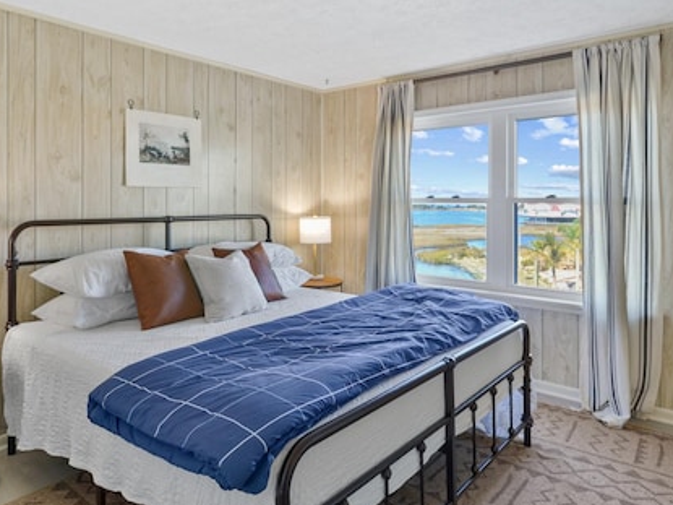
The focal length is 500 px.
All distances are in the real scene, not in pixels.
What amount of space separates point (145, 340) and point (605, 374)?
9.55 ft

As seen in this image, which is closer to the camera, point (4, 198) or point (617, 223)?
point (4, 198)

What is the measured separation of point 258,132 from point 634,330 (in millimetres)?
3231

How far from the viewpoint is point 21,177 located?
2872 mm

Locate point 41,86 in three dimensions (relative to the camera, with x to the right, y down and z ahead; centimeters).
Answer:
(-179, -100, 292)

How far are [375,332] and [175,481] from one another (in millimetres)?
1112

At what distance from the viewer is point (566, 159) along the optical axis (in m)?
3.74

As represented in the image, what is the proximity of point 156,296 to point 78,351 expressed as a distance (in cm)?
54

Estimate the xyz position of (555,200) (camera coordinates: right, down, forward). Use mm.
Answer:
(1647, -395, 3804)

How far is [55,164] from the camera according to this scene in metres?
3.02

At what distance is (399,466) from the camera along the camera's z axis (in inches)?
77.0

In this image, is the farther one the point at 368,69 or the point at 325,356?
the point at 368,69

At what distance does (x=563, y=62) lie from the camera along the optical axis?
3603 mm

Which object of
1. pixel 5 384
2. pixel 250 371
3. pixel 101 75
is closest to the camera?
pixel 250 371

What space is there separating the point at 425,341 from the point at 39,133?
2.56m

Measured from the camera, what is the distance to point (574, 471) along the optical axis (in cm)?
272

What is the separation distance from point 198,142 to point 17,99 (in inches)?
49.8

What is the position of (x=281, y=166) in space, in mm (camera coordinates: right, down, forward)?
(-517, -801, 4582)

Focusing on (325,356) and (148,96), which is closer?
(325,356)

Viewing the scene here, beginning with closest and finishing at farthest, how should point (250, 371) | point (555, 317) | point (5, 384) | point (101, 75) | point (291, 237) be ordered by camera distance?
1. point (250, 371)
2. point (5, 384)
3. point (101, 75)
4. point (555, 317)
5. point (291, 237)

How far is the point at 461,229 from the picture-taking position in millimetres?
4314

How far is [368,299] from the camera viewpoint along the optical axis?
3.17 metres

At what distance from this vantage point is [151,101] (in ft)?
11.5
